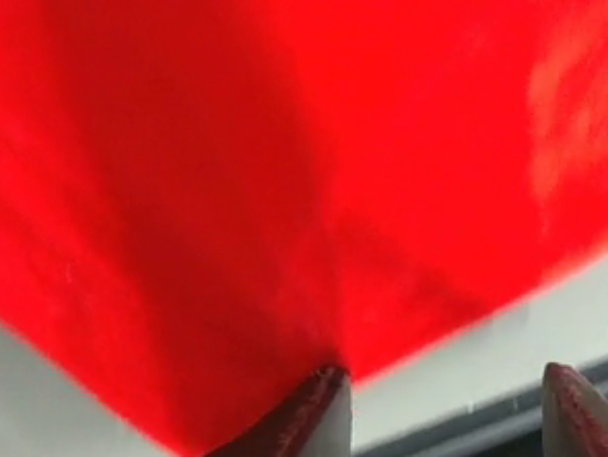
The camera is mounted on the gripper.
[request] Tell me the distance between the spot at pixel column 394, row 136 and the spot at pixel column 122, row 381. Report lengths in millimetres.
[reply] about 61mm
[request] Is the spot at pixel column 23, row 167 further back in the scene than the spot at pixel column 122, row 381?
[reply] no
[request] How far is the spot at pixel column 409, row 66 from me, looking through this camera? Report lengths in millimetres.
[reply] about 111mm
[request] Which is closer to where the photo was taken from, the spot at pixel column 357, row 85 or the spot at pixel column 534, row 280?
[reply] the spot at pixel column 357, row 85
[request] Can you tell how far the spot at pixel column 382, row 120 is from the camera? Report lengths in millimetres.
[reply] about 116mm
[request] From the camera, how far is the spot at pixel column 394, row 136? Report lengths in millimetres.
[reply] about 118mm
